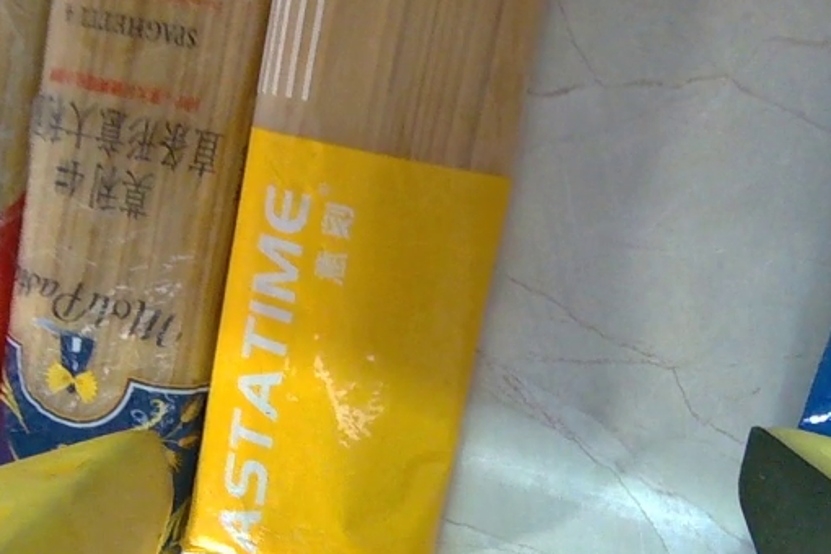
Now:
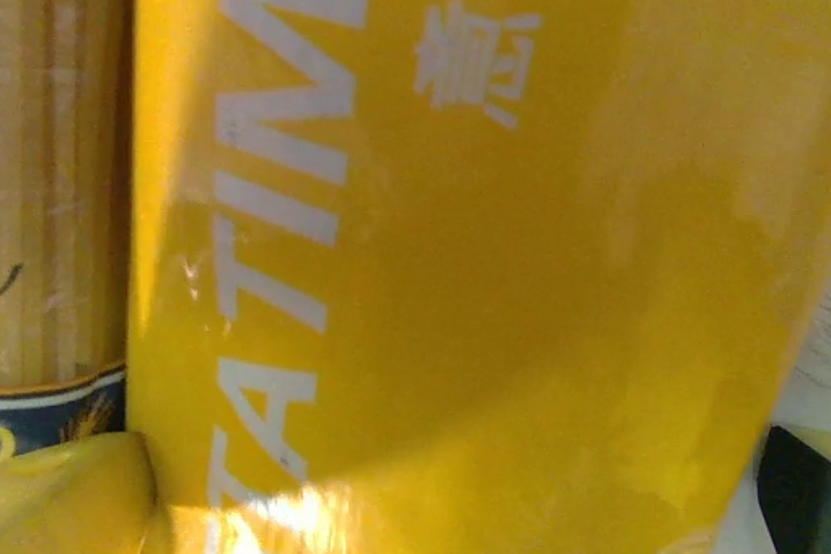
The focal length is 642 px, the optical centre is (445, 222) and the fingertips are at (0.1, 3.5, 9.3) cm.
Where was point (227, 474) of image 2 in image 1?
[241, 428]
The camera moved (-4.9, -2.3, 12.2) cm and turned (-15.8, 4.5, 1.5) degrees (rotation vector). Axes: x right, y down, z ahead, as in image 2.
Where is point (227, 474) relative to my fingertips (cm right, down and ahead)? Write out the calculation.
Same point in image 1: (241, 428)
Lens distortion: small
With the camera's turn undone = (241, 428) rotated by (15.8, -4.5, -1.5) degrees = (199, 253)
Shift in y = 253 - 474 = -221 px
Pixels from centre = 253 - 222 = 31 px
Depth = (focal length · move down - pixels from centre · move ahead) / shift = (642 · (-2.3) - 31 · 12.2) / (-221) = (-1476.6 - 378.2) / (-221) = -1854.8 / (-221) = 8.4 cm
Right of the camera = (x - centre x) · depth / focal length = (227 - 445) · 8.4 / 642 = -2.9 cm
Down from the camera = (y - centre y) · depth / focal length = (474 - 222) · 8.4 / 642 = 3.3 cm
From the fingertips = (right, down, depth) - fingertips = (-2.9, 3.3, 8.4) - (0.1, 3.5, 9.3) = (-3.0, -0.2, -0.9) cm
Between the fingers? maybe
